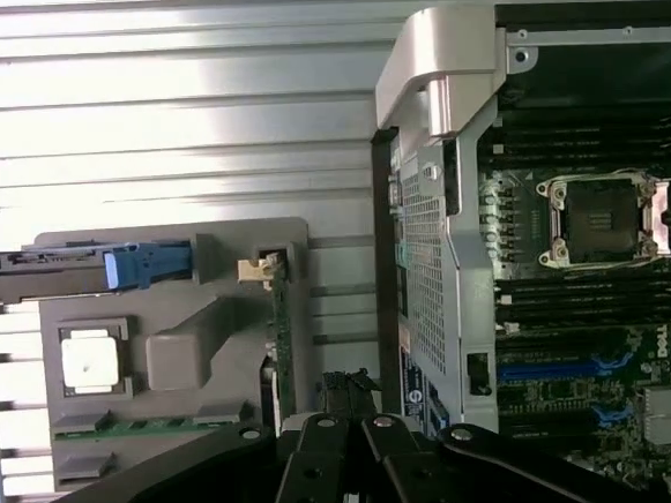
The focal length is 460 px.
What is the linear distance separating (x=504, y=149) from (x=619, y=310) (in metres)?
0.160

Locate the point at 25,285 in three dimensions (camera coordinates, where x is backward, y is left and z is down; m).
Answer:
(-0.212, 0.148, 0.016)

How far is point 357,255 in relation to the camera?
0.375 metres

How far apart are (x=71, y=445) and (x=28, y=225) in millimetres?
183

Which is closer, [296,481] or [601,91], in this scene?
[296,481]

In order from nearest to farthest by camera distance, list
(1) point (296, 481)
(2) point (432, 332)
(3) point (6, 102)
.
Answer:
(1) point (296, 481) < (2) point (432, 332) < (3) point (6, 102)

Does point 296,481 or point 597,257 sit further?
point 597,257

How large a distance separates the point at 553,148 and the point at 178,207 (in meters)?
0.303

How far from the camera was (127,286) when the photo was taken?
21.8 centimetres

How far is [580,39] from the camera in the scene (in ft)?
0.685

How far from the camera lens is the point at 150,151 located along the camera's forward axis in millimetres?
366

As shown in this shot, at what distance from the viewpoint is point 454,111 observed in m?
0.209

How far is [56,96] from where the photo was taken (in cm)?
36.1

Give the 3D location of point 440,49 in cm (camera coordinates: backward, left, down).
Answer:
(-20.5, -4.7, -9.2)

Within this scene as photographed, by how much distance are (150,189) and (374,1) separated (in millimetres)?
238

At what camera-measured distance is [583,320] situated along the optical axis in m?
0.365

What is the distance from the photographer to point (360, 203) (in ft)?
1.224

